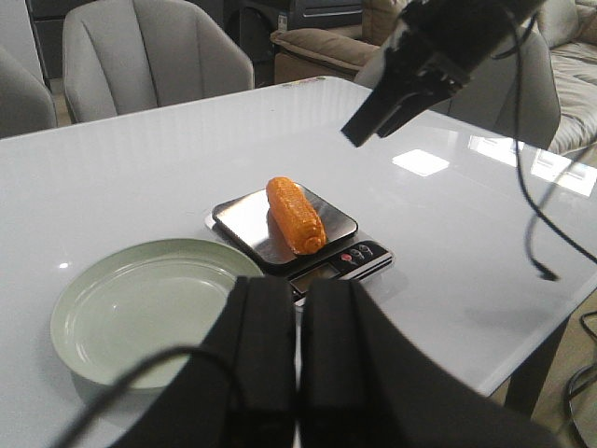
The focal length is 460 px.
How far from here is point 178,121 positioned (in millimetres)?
899

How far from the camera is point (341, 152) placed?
81.0cm

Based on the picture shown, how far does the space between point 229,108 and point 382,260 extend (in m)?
0.585

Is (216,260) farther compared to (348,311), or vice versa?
(216,260)

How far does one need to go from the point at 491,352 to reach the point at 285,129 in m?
0.572

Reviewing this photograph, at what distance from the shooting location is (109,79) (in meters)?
1.149

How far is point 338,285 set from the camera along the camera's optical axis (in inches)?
4.26

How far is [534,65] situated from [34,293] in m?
1.085

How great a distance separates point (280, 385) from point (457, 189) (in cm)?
69.0

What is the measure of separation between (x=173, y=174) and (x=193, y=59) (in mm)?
647

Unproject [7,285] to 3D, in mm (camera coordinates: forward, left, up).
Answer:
(489, 309, -87)

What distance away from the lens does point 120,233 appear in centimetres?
57.8

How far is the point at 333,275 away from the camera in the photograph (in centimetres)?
49.1

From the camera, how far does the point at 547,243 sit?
0.602 m

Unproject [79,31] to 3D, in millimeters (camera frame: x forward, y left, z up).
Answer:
(1089, 518, 406)

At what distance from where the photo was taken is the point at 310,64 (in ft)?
6.257

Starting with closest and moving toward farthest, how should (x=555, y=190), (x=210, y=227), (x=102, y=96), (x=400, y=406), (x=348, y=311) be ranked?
(x=400, y=406) < (x=348, y=311) < (x=210, y=227) < (x=555, y=190) < (x=102, y=96)

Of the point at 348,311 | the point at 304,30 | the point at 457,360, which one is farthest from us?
the point at 304,30

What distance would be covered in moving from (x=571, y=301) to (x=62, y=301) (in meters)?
0.529

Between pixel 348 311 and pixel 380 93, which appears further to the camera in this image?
pixel 380 93

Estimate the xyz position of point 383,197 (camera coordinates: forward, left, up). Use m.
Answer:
(0.683, -0.126, 0.009)

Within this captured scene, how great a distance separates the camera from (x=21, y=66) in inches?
38.71

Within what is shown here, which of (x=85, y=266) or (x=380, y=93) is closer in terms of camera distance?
(x=380, y=93)
